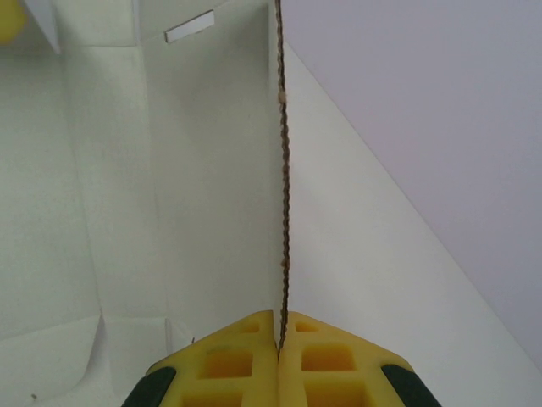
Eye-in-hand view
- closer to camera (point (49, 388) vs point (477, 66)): Point (49, 388).
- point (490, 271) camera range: 470 mm.
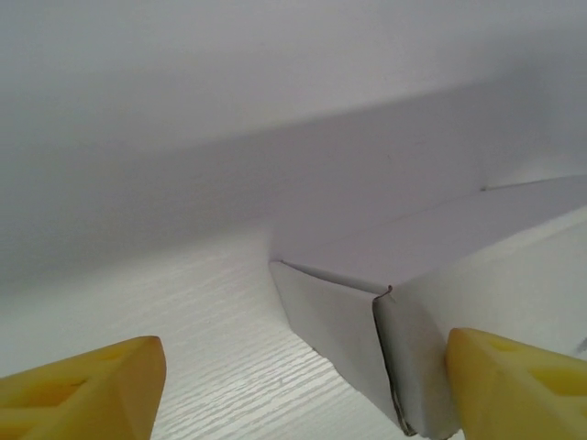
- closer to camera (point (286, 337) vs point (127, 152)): Point (127, 152).
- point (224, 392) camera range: 174 mm.
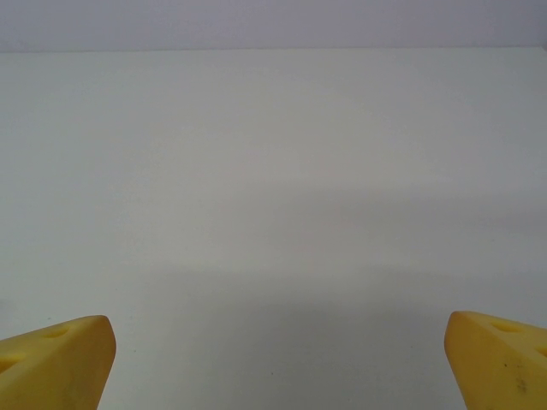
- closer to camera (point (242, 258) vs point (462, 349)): Point (462, 349).
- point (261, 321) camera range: 180 mm.
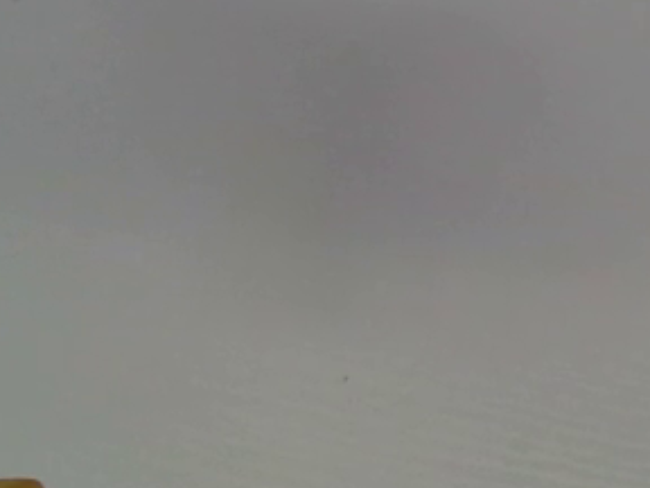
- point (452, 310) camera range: 247 mm.
